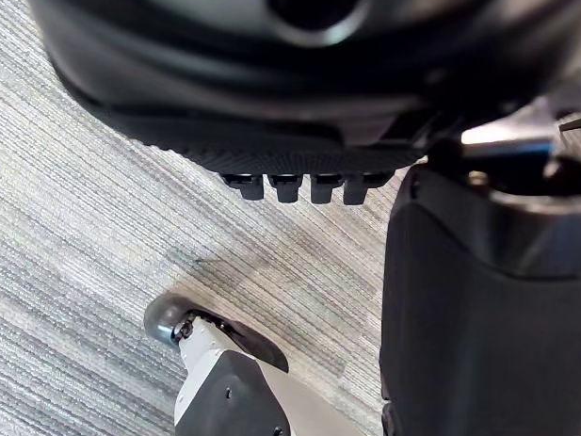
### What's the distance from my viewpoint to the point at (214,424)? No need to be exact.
roughly 162mm

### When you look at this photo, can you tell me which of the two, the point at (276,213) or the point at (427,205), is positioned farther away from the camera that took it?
the point at (276,213)

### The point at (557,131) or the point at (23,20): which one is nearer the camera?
the point at (557,131)

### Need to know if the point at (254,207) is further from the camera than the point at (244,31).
yes

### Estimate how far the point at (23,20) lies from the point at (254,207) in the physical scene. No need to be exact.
roughly 363mm

